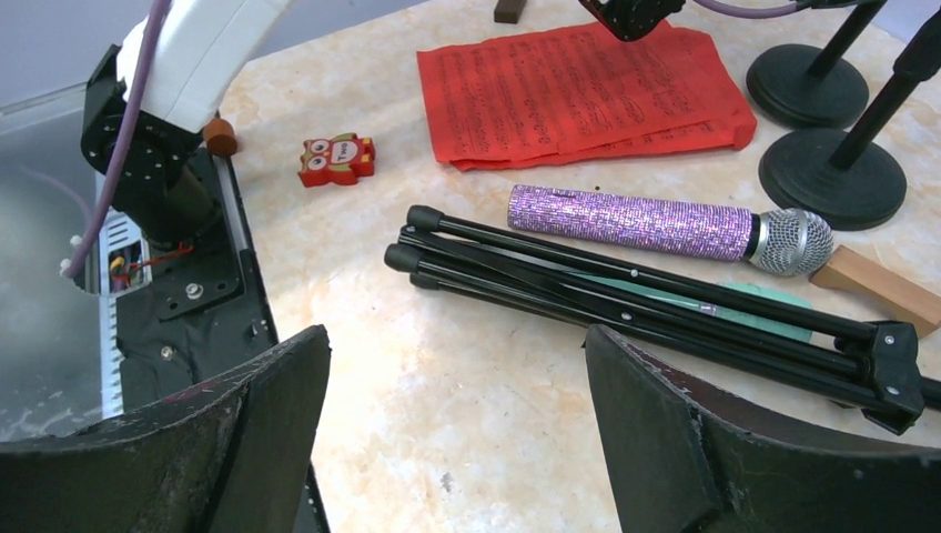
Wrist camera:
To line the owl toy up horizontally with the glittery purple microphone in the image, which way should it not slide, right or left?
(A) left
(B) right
(A)
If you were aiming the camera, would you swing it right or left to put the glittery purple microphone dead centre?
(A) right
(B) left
(A)
